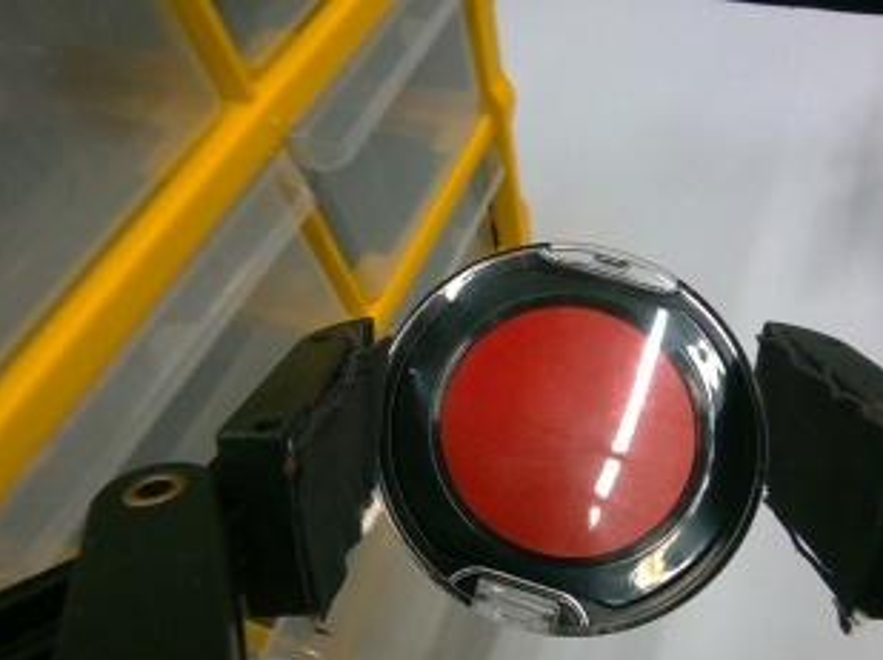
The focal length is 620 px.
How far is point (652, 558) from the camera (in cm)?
7.9
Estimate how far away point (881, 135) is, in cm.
41.9
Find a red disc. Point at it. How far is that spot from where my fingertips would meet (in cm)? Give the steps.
Where the fingertips would meet: at (561, 384), depth ≈ 11.4 cm
Red disc: at (570, 438), depth ≈ 8.5 cm
Ahead = object depth - fingertip depth = 8.5 - 11.4 = -2.9 cm
Right of the fingertips ≈ -0.1 cm
Down from the fingertips ≈ 0.6 cm
Total distance = sqrt(ahead^2 + right^2 + down^2) = sqrt((-2.9)^2 + (-0.1)^2 + 0.6^2) = 3.0 cm
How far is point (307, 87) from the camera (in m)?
0.168
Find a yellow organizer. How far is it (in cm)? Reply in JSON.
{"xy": [204, 144], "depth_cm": 14.8}
